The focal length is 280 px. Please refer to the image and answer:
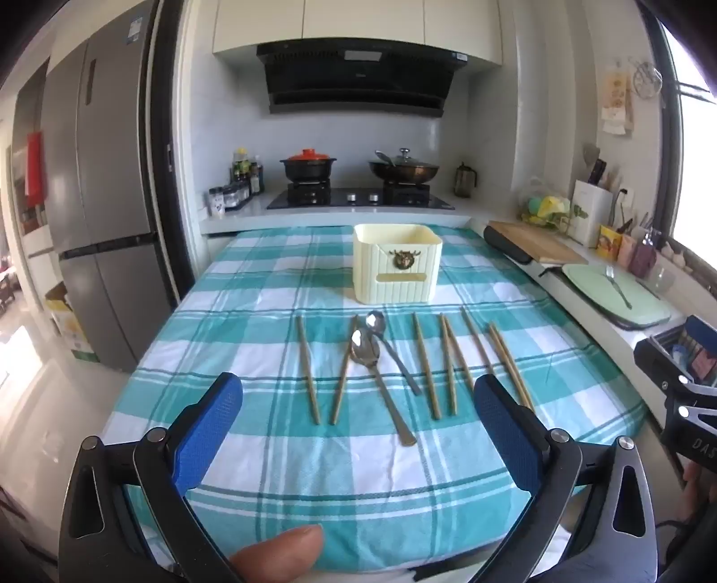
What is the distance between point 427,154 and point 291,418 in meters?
1.473

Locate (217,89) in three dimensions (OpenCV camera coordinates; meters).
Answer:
(-0.602, -0.897, 0.836)

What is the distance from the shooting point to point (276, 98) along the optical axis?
3.463 feet

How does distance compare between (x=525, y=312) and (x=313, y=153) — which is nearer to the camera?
(x=525, y=312)

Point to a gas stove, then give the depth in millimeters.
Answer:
[360, 197], 1136 millimeters

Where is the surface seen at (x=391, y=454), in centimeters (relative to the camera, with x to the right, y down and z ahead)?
(3.9, 17.4, 27.0)

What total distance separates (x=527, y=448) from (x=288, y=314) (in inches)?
18.64

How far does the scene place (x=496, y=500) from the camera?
0.206 meters

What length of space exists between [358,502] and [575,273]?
673 millimetres

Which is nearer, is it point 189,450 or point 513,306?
point 189,450

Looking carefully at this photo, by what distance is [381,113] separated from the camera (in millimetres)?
1224

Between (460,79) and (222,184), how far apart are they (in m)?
1.385

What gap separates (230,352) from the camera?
1.337 feet

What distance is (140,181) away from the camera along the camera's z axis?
2.328 ft

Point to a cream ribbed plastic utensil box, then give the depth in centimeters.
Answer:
[396, 264], 49.6 centimeters

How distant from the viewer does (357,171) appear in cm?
138.4

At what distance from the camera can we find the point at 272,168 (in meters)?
1.324

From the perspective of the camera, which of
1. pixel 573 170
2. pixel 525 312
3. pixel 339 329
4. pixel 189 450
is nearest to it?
pixel 189 450

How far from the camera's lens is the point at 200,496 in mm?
201

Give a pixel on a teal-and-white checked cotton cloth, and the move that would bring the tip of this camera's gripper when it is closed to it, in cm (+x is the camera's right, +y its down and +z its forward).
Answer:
(251, 466), offset (-11.5, 15.1, 11.6)
